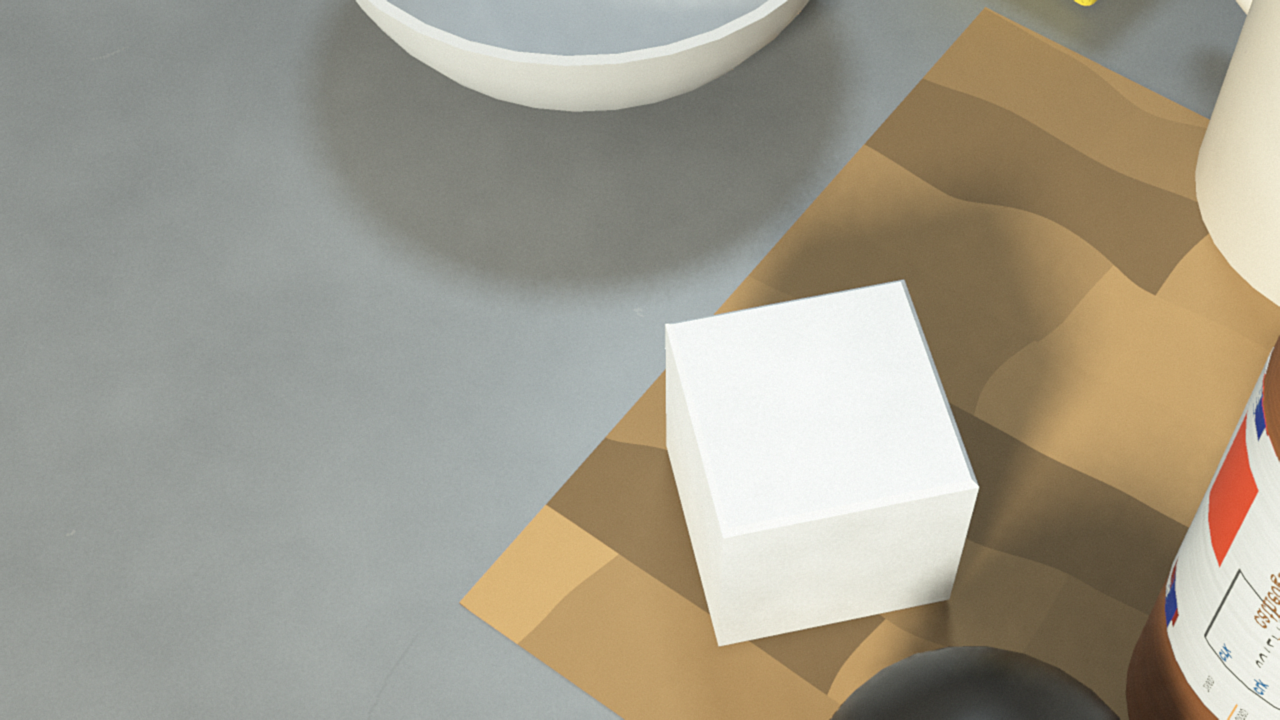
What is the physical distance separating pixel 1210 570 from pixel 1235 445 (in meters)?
0.027

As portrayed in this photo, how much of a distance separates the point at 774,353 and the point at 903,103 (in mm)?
130

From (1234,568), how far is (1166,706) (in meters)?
0.058

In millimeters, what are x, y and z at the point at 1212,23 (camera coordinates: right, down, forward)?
(153, -90, 516)

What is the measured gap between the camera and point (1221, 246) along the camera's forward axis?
0.472 m

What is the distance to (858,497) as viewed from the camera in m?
0.378

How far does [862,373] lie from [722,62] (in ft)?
0.334

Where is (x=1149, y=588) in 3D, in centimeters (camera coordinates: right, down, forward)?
(11.2, 5.0, 42.3)

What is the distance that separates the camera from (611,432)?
0.447 meters

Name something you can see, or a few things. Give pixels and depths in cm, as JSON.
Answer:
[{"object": "block", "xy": [815, 461], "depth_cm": 38.2}]

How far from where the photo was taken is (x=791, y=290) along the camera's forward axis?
46.9cm

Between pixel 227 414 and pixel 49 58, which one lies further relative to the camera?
pixel 49 58

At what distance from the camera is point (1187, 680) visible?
0.368m

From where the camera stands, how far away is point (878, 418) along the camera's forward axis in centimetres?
38.8

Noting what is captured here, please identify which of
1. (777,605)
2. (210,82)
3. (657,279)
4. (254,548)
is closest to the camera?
(777,605)

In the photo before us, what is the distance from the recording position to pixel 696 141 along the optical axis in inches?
19.52

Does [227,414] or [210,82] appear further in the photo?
[210,82]

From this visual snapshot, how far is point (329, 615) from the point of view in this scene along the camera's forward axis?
423 millimetres
